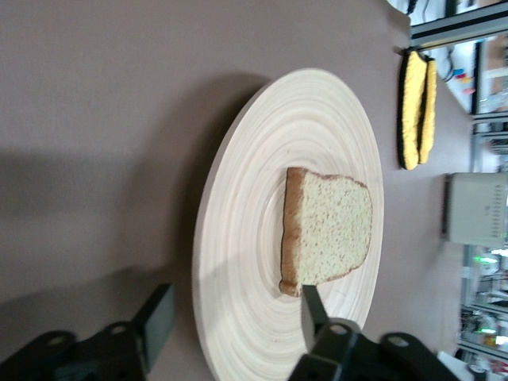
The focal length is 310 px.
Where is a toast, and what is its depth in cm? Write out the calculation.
Location: (330, 225)
Edges: (323, 283), (330, 175)
Apparent size = √((330 − 323)² + (283 − 175)²) = 108 px
Actual size ≈ 10.3 cm
Depth = focal length × actual size / apparent size = 310 × 10.3 / 108 = 29.6 cm
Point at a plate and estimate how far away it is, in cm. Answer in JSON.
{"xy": [238, 237], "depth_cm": 21.3}
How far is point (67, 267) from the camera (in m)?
0.162
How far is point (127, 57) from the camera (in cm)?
18.1
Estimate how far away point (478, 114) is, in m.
1.517
